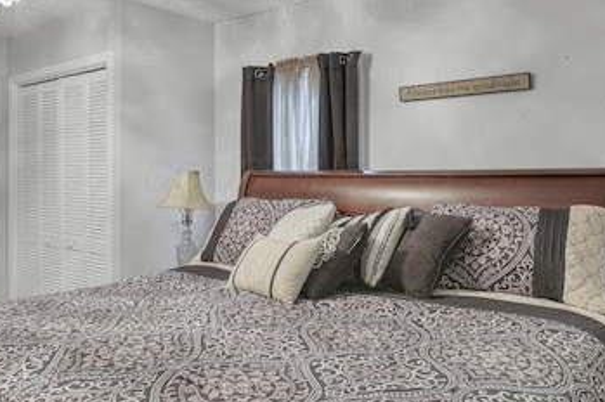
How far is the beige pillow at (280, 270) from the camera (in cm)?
224.4
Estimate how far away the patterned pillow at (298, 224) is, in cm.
268.9
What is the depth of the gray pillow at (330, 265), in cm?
233.4
